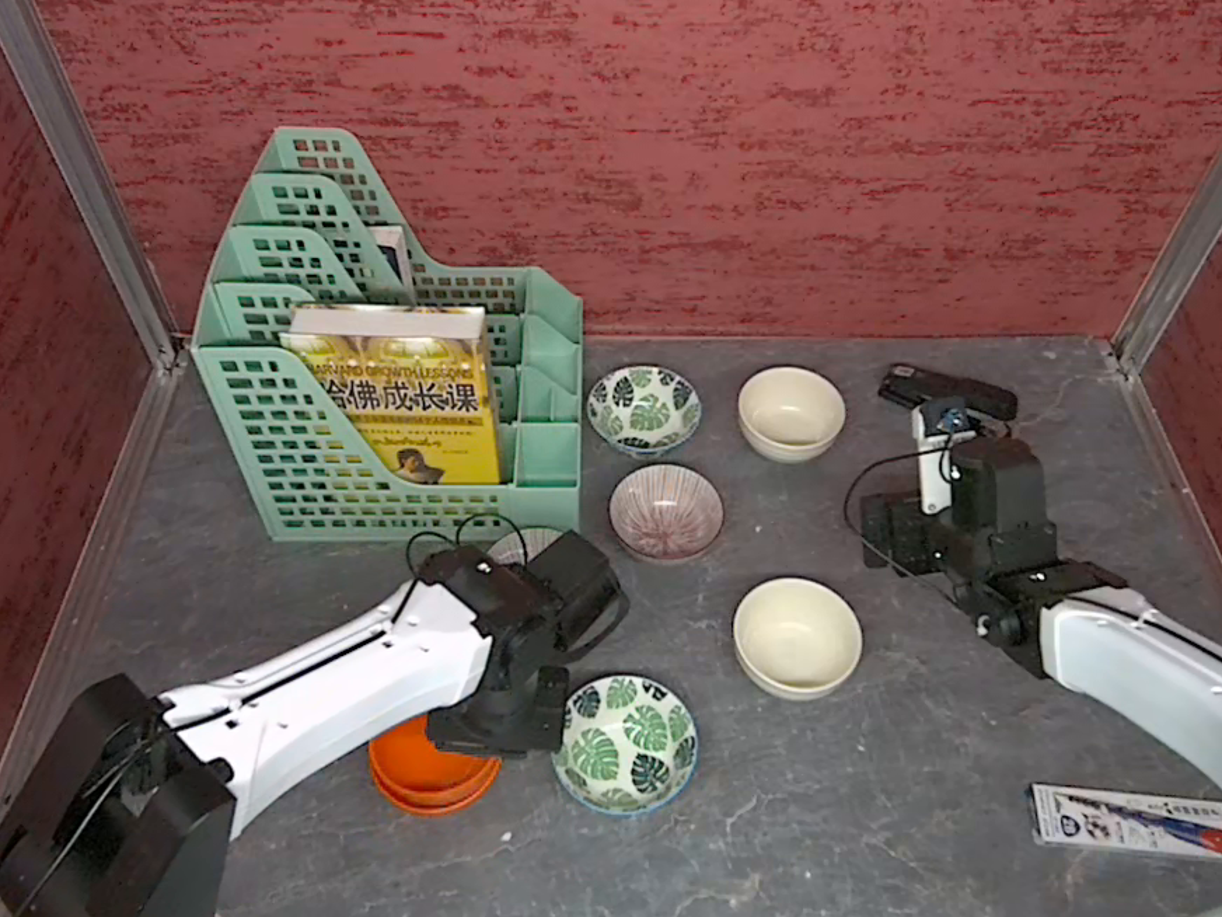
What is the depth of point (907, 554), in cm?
84.7
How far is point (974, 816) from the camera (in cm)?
88.0
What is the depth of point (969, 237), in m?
1.158
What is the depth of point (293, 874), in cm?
84.4
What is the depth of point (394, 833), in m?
0.864
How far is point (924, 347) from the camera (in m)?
1.238
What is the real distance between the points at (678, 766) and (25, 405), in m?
0.705
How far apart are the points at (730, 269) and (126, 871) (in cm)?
91.8
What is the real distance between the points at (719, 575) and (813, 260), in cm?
39.9
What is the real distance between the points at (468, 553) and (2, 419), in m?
0.571
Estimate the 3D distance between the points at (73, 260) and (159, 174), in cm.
12.8
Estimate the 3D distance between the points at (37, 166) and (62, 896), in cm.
79.6
